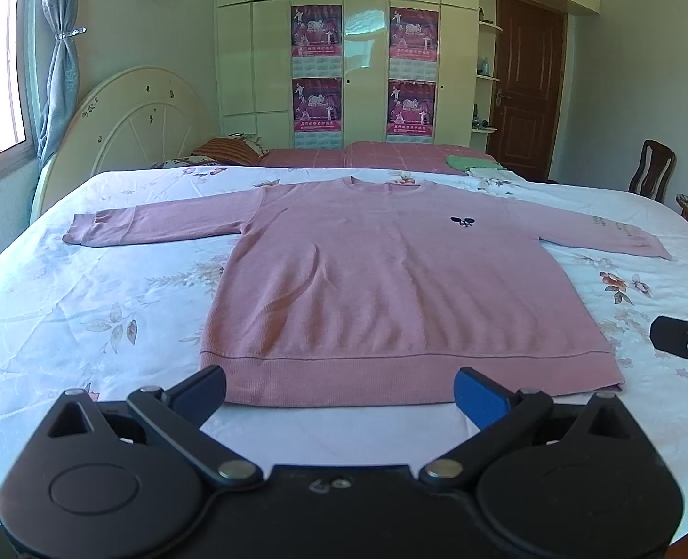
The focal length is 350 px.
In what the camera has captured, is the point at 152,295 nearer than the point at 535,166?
Yes

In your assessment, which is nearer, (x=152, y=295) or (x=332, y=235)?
(x=152, y=295)

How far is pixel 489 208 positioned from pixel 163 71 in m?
1.763

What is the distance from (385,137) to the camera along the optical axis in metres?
2.693

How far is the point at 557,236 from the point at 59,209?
1002 mm

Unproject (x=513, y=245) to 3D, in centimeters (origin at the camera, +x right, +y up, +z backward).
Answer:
(27.1, 5.6, -52.1)

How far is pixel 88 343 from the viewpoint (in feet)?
1.119

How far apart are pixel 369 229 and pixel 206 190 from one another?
39.6 centimetres

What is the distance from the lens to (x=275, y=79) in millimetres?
2398

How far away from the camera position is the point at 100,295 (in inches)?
16.12

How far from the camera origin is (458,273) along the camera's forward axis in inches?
17.93

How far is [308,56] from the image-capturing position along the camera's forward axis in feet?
7.600

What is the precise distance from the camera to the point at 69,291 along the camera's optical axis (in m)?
0.407

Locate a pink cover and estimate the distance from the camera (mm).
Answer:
(375, 153), 1985 mm

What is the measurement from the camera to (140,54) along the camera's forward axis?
1.250 m

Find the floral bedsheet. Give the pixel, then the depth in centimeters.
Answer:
(92, 306), 39.1 centimeters

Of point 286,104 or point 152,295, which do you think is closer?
point 152,295

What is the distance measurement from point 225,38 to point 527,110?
9.453 feet

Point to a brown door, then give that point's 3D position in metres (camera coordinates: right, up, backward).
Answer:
[525, 85], at (1.809, 1.952, -2.805)

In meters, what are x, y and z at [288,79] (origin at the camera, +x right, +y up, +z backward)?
(-0.431, 1.552, -2.412)
